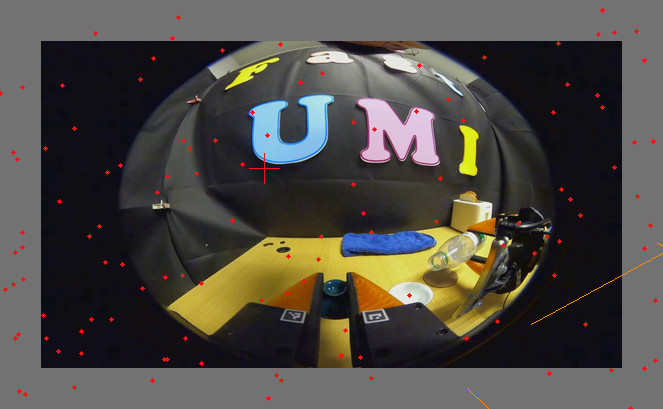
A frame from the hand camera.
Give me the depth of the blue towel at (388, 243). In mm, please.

520 mm

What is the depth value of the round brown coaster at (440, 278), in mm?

239 mm

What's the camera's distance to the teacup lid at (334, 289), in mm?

117 mm

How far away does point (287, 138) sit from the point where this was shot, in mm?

441 mm

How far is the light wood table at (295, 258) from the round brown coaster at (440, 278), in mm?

436 mm

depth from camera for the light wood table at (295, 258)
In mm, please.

451 mm

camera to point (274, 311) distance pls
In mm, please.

61 mm

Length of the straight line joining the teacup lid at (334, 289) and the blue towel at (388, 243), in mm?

457 mm

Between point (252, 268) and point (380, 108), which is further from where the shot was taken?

Point (380, 108)

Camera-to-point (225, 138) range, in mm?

414 mm

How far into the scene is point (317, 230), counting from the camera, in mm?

608 mm

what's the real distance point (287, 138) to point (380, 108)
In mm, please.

374 mm

